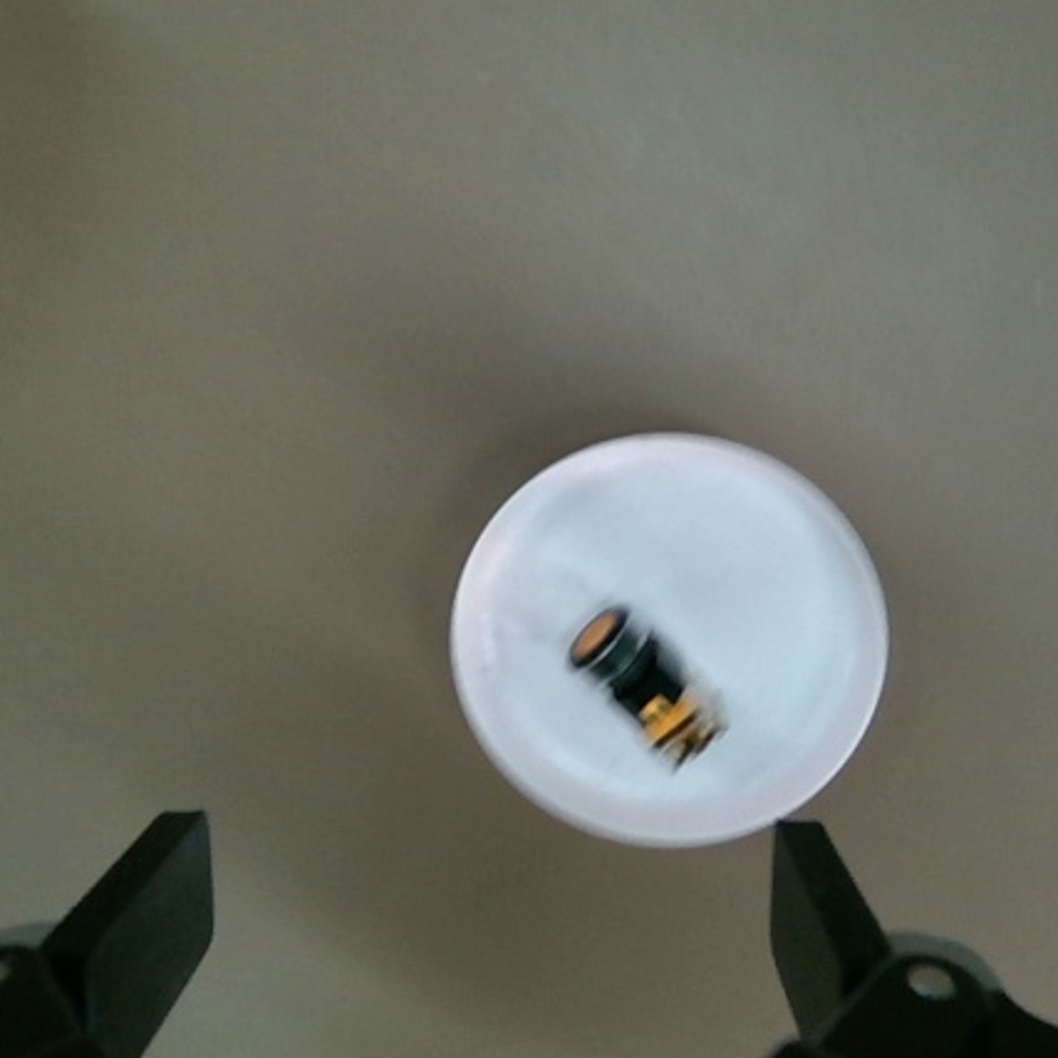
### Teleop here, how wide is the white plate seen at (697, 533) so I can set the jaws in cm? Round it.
About 18 cm

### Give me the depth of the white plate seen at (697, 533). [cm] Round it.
About 41 cm

